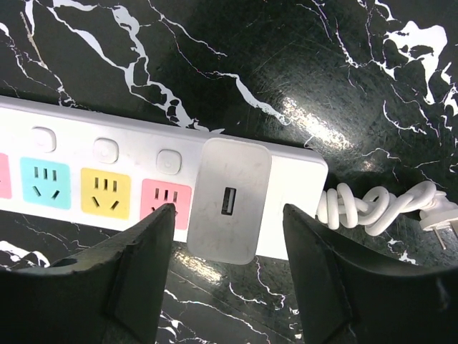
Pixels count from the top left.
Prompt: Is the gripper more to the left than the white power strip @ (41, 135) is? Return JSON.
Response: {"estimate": false}

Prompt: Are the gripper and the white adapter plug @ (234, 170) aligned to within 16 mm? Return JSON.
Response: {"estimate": false}

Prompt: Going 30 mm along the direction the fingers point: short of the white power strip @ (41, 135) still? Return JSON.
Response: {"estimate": true}

